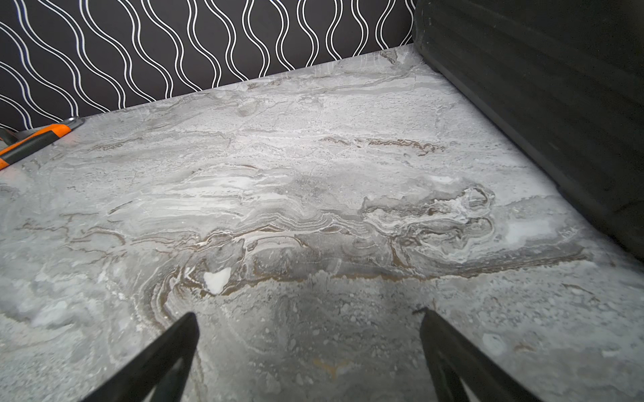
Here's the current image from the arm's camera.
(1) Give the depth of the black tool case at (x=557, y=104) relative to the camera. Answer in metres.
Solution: 0.151 m.
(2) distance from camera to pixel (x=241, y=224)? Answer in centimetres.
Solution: 19.9 cm.
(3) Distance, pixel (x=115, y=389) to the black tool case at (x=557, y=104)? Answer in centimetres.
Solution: 25.9 cm.
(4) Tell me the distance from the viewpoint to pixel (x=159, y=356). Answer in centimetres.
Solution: 7.2 cm.
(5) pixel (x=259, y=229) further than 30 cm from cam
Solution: No.
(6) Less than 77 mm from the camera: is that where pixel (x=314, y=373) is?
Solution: No.
